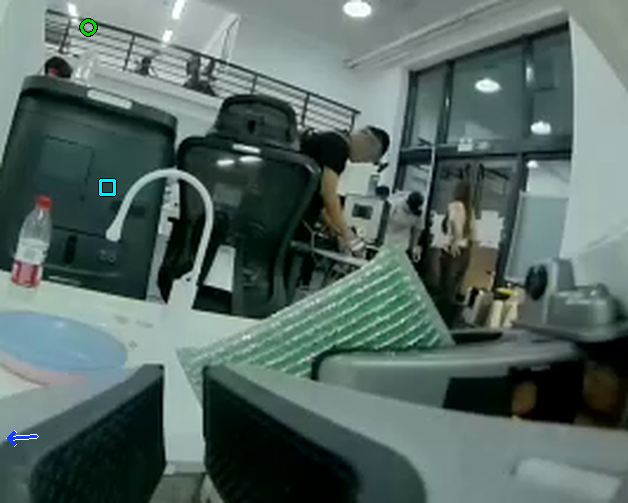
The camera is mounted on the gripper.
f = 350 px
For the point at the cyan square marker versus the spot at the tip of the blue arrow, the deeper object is the point at the cyan square marker.
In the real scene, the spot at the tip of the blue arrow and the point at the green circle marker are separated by 703.6 centimetres, point to point.
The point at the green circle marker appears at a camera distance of 456.1 centimetres.
